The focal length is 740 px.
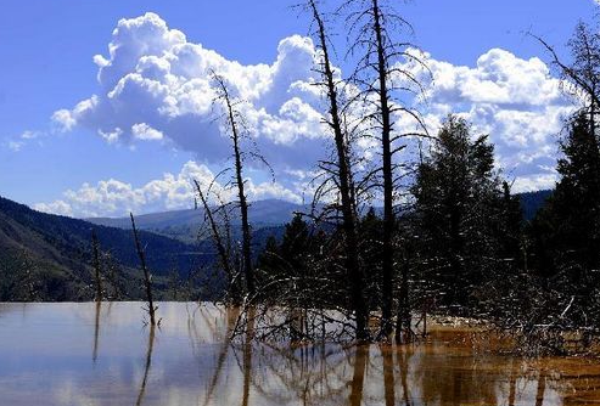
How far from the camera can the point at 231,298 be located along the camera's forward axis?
24304mm

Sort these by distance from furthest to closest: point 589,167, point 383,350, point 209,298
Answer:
point 209,298 > point 589,167 > point 383,350

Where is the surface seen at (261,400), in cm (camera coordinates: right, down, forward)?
(-50, 255, 950)

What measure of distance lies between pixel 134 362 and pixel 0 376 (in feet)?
7.81

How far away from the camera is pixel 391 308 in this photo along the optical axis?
1607 cm

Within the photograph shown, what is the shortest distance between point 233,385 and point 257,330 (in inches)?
227

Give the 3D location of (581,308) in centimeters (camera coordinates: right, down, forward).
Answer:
(504, 189, 1354)

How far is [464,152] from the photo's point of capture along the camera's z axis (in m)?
38.3

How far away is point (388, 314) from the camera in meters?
15.9

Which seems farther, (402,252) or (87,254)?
(87,254)

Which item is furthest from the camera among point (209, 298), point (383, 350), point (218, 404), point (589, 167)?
point (209, 298)

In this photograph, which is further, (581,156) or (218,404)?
(581,156)

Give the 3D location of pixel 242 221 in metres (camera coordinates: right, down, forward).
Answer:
(-1.97, 0.65, 25.40)

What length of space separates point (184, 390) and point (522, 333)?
6910 mm

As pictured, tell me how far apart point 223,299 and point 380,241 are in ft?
38.1

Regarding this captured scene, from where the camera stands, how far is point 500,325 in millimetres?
15480

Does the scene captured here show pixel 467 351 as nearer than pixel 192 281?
Yes

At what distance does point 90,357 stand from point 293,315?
16.2 feet

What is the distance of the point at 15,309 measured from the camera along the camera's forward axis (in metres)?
24.7

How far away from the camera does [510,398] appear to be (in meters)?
9.57

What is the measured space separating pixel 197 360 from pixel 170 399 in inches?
146

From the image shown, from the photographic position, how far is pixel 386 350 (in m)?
14.6

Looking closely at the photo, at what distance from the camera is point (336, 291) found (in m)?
16.4
